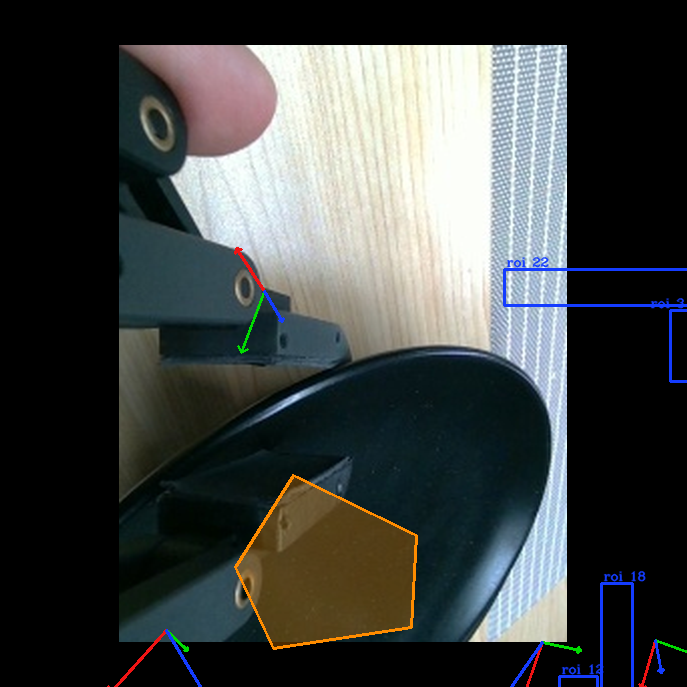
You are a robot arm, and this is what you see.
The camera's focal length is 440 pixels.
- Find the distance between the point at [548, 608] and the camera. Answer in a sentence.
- The distance between the lens and the point at [548, 608] is 0.395 m.
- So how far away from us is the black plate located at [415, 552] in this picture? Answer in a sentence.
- The camera depth at the black plate located at [415, 552] is 0.204 m.
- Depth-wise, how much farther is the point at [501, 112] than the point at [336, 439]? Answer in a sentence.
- The point at [501, 112] is more remote from the camera than the point at [336, 439] by 0.027 m.
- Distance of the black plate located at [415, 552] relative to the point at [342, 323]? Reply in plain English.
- Straight-line distance, the point at [342, 323] to the black plate located at [415, 552]: 0.119 m.
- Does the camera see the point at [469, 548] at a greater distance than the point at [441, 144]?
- yes
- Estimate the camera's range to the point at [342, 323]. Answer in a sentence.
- Seen from the camera, the point at [342, 323] lies at a depth of 0.170 m.
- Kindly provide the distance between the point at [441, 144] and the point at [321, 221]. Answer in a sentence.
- The 3D distance between the point at [441, 144] and the point at [321, 221] comes to 0.057 m.
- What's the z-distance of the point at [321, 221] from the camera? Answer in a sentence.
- The point at [321, 221] appears at a camera distance of 0.152 m.
